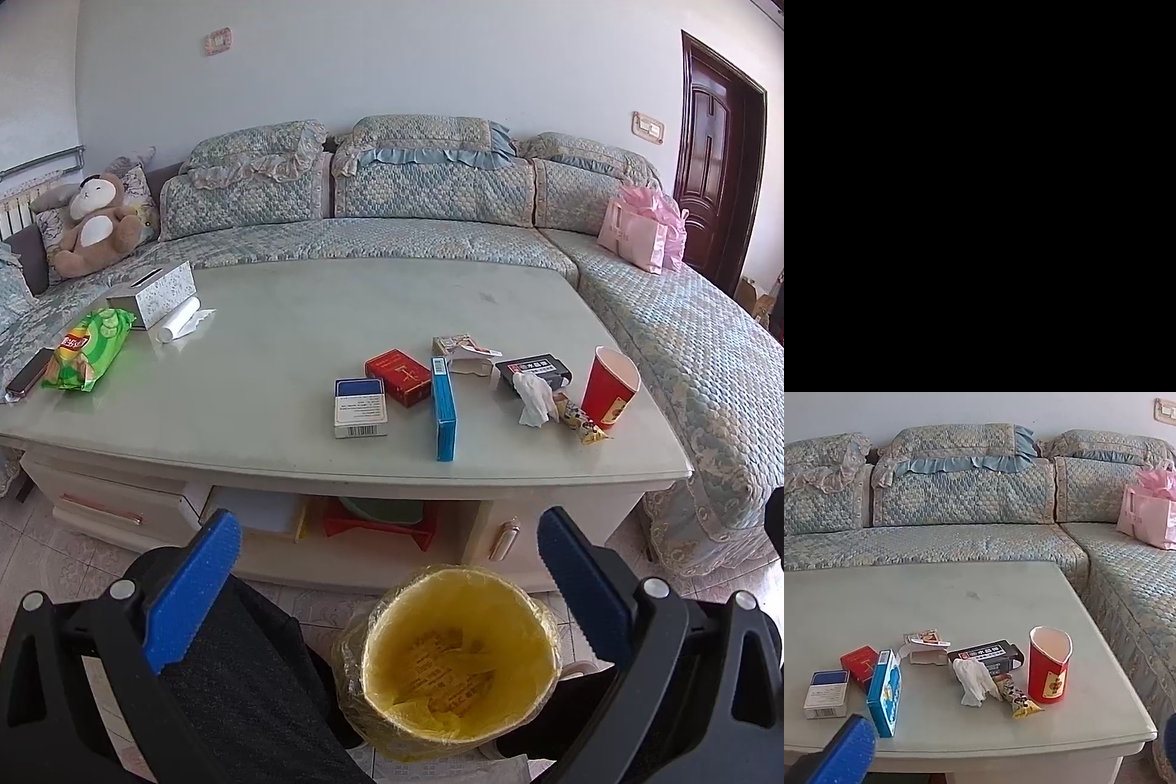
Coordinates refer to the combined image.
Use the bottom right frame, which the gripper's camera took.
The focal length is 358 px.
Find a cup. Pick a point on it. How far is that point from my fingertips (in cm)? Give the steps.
Where the fingertips would meet: pixel (1025, 715), depth ≈ 12.9 cm
Cup: pixel (1049, 665), depth ≈ 44.0 cm
Forward = object depth - fingertip depth = 44.0 - 12.9 = 31.1 cm
Right of the fingertips ≈ 3.3 cm
Down from the fingertips ≈ 2.4 cm
Distance = √(forward² + right² + down²) = √(31.1² + 3.3² + 2.4²) = 31.4 cm
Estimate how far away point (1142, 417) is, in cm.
197.4
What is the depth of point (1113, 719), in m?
0.46
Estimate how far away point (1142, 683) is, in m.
0.89
